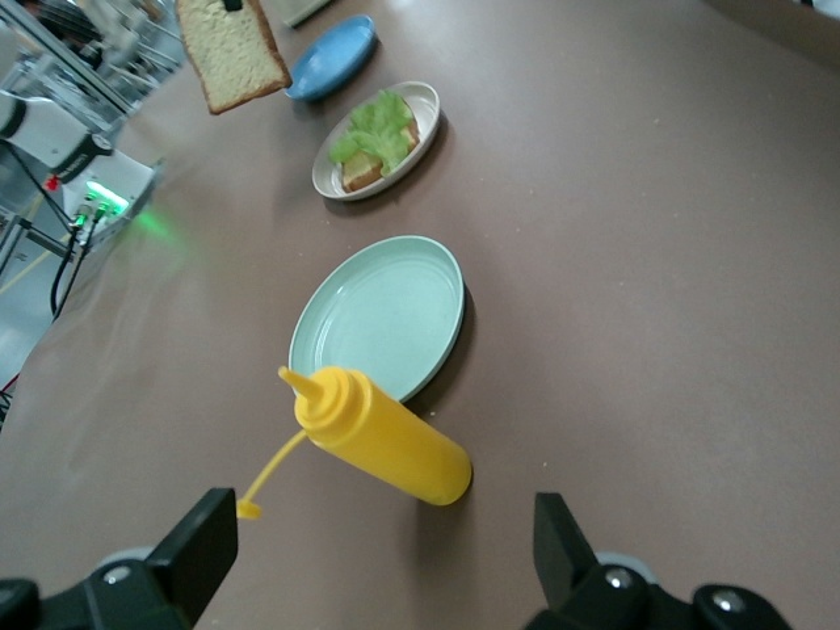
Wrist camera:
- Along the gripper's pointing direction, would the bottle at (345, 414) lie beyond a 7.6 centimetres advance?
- yes
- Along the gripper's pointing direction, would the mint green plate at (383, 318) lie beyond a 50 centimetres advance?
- no
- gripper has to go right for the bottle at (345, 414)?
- no
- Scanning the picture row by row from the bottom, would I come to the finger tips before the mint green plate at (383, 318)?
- yes
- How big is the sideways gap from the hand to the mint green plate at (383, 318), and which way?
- 2.4 centimetres left
